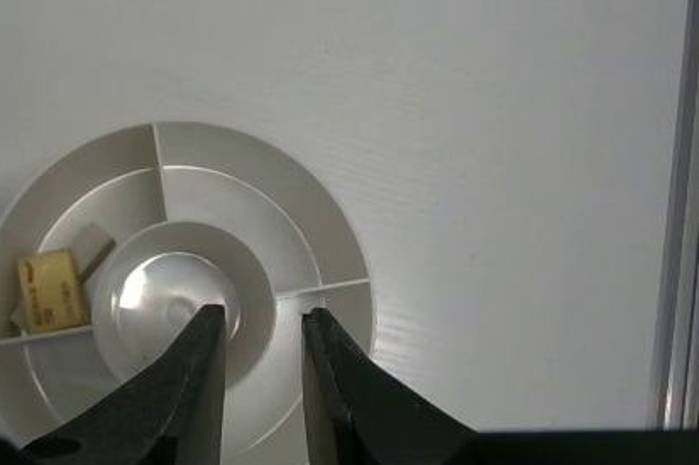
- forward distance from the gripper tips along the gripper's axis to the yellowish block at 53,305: 0.066 m
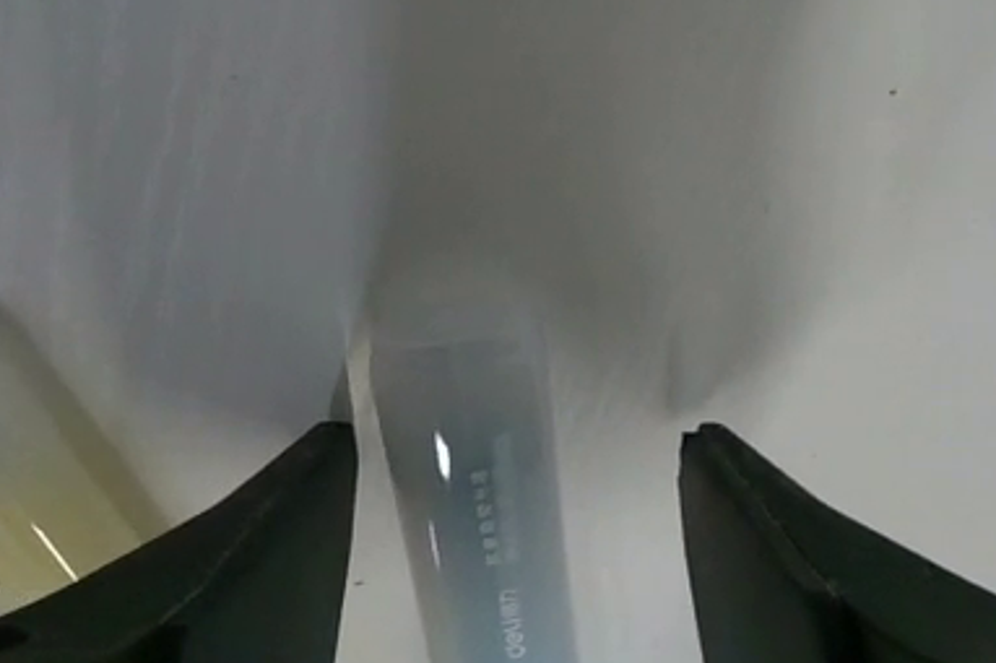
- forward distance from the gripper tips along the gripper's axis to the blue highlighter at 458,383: 0.007 m
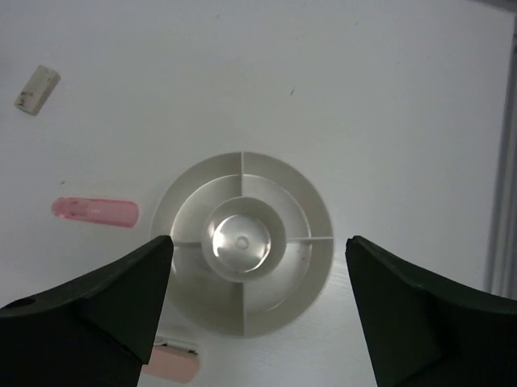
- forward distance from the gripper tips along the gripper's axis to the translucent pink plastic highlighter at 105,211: 0.125 m
